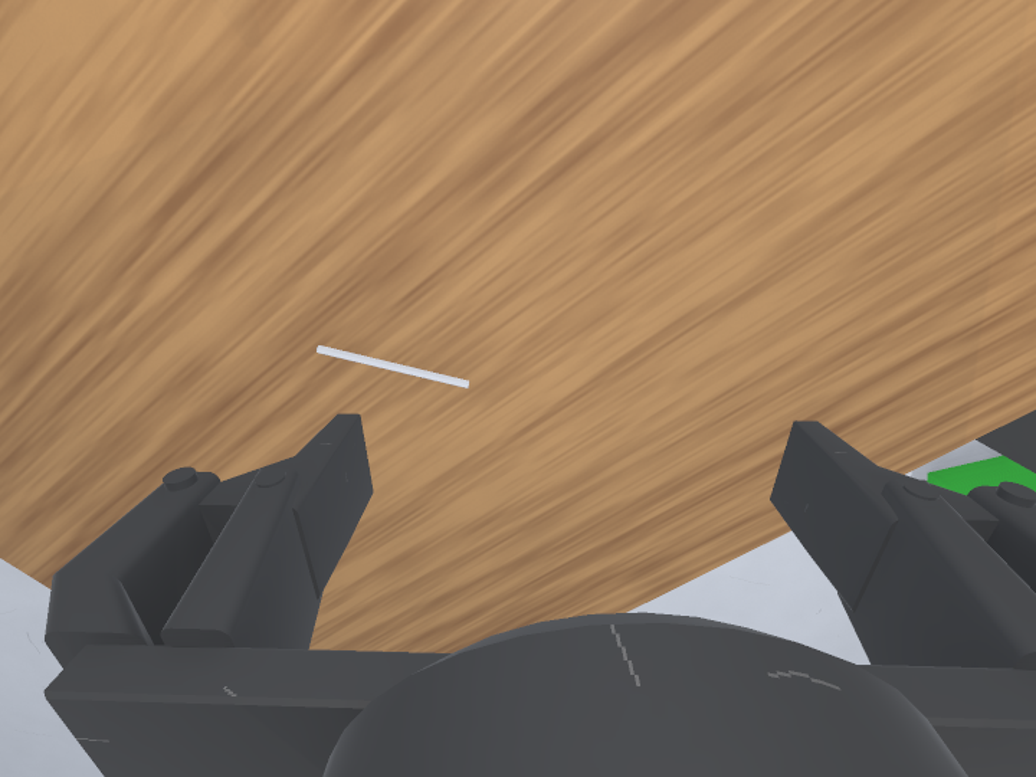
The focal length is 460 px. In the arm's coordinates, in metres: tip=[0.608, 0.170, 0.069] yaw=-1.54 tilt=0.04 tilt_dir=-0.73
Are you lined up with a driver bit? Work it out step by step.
Driver bit: pixel (392, 366)
Where the gripper would land: (546, 328)
Gap right in the picture ≈ -0.067 m
Gap up in the picture ≈ -0.016 m
Picture right, in the arm's axes = (cos(yaw), sin(yaw)) = (cos(-1.54), sin(-1.54)) = (0.031, -1.000)
Picture up, in the arm's axes = (-sin(yaw), cos(yaw)) = (1.000, 0.031)
Move = gap right · picture right + gap up · picture up = -0.067 · (0.031, -1.000) + (-0.016) · (1.000, 0.031) = (-0.018, 0.067) m
Target = tip + move = (0.608, 0.170) + (-0.018, 0.067) = (0.590, 0.237) m
Length of the move = √((-0.018)² + 0.067²) = 0.069 m
Lined up (within 0.02 m)? 0.069 ≥ 0.02, so no
